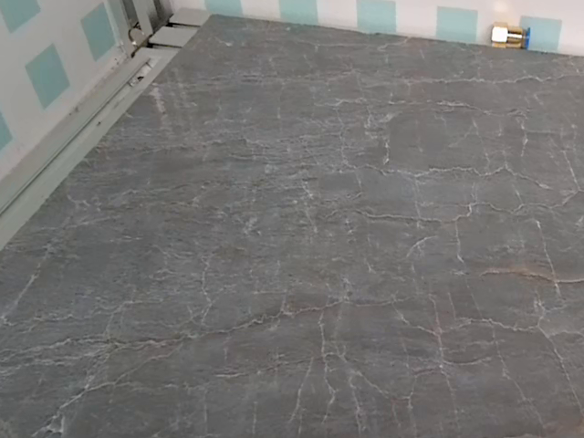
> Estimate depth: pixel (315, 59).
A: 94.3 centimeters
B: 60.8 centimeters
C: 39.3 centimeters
C
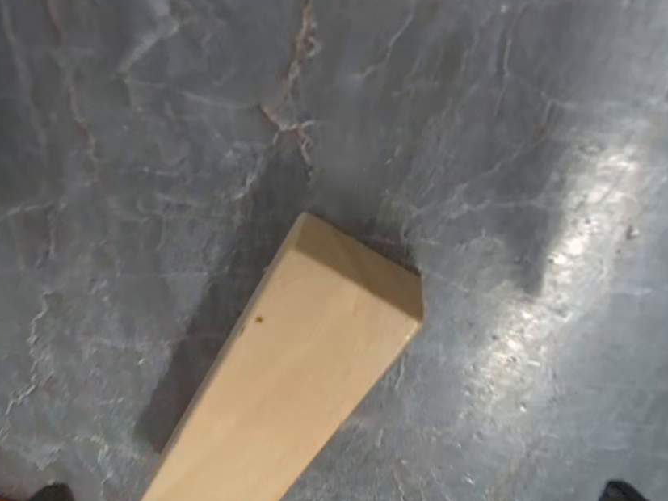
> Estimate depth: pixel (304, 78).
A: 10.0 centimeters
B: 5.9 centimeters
A
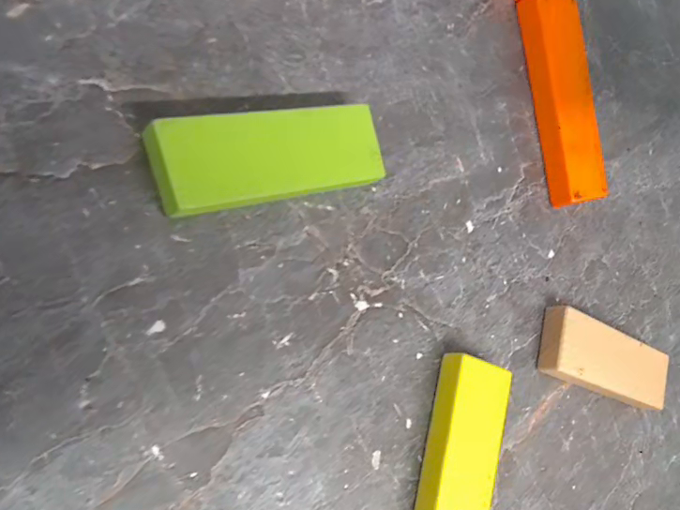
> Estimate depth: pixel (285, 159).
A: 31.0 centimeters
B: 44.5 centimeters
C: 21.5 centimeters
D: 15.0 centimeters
C
